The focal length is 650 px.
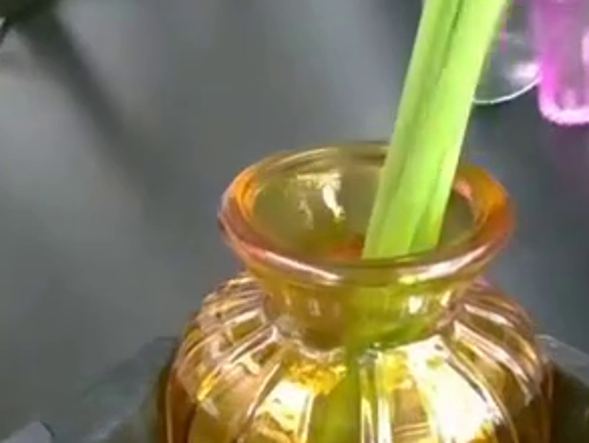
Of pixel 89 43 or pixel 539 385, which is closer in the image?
pixel 539 385

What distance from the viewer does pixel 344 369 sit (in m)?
0.071

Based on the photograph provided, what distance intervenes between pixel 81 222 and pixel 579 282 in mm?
273

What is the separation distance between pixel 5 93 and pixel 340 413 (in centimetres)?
53.8

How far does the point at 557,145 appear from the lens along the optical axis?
0.944 feet

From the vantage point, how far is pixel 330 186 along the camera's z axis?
3.61 inches

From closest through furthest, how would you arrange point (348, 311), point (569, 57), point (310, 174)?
point (348, 311) < point (310, 174) < point (569, 57)

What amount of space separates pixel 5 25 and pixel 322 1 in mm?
351

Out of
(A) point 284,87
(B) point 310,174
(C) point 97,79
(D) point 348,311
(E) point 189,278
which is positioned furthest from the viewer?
(C) point 97,79

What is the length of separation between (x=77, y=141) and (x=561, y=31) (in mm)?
311

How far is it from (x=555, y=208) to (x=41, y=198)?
30.6cm

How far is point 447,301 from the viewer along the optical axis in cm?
7.3

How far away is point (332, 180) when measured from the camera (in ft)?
0.300

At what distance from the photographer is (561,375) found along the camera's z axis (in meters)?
0.089

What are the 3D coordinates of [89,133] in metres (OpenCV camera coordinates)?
(-0.137, -0.058, 0.446)

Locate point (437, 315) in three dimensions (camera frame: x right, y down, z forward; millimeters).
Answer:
(16, 11, 73)

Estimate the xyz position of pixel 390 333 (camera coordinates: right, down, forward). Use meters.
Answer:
(0.011, 0.012, 0.071)

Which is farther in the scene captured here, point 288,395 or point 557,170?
point 557,170

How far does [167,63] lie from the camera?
0.468 meters

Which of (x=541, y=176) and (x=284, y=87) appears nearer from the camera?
(x=541, y=176)

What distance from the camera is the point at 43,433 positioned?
7.1 centimetres

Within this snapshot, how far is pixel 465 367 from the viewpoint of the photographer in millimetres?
74

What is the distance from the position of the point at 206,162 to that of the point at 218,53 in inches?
4.28
